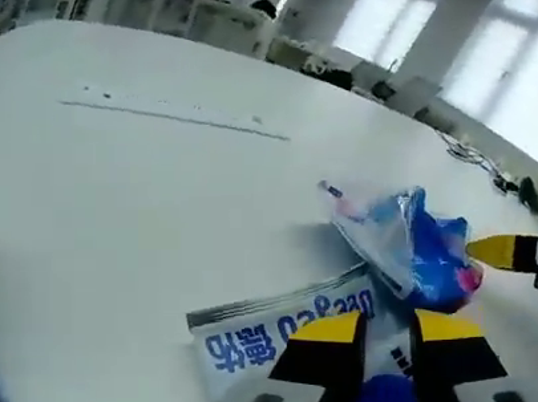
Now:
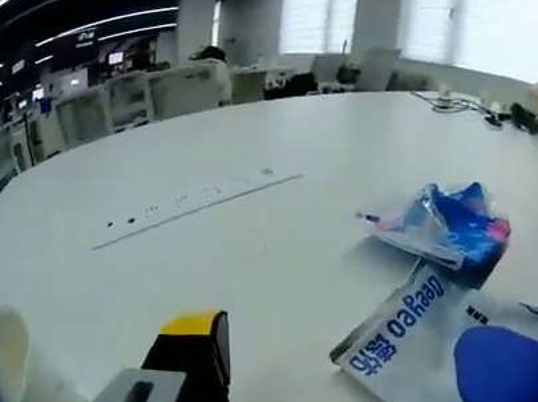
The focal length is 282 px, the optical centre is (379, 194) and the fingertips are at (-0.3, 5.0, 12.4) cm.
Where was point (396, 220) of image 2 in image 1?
[360, 209]
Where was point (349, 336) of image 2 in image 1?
[222, 308]
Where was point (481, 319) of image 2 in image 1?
[406, 368]
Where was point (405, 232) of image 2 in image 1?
[363, 226]
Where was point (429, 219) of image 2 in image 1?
[397, 222]
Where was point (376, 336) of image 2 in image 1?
[257, 326]
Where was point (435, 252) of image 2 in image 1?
[383, 265]
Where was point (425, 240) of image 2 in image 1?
[381, 247]
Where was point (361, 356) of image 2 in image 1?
[226, 340]
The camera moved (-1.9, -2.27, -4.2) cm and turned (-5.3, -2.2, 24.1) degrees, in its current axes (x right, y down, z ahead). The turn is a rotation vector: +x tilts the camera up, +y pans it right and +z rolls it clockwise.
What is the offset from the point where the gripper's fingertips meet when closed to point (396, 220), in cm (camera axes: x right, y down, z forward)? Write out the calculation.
Match in image 1: (360, 209)
Lens distortion: small
Corrected for the turn = (360, 209) rotated by (5.3, 2.2, -24.1) degrees = (373, 188)
Shift in y = 188 - 220 = -32 px
Pixels from centre = 188 - 194 = -6 px
Depth = (focal length * move down - pixels from centre * move ahead) / shift = (282 * (-2.27) - (-6) * (-4.2)) / (-32) = (-640.14 - 25.2) / (-32) = -665.34 / (-32) = 20.8 cm
Right of the camera = (x - centre x) * depth / focal length = (396 - 379) * 20.8 / 282 = 1.3 cm
Down from the camera = (y - centre y) * depth / focal length = (220 - 194) * 20.8 / 282 = 1.9 cm
From the fingertips = (right, down, depth) - fingertips = (1.3, 1.9, 20.8) - (-0.3, 5.0, 12.4) = (1.6, -3.1, 8.4) cm
Between the fingers? no
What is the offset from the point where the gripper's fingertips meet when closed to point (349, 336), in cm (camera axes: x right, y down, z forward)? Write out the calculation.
Match in image 1: (222, 308)
Lens distortion: too large to triangulate
Depth ~ 14.4 cm
Right of the camera ~ -1.7 cm
Down from the camera ~ 8.1 cm
From the fingertips = (right, down, depth) - fingertips = (-1.7, 8.1, 14.4) - (-0.3, 5.0, 12.4) = (-1.4, 3.1, 2.0) cm
Between the fingers? no
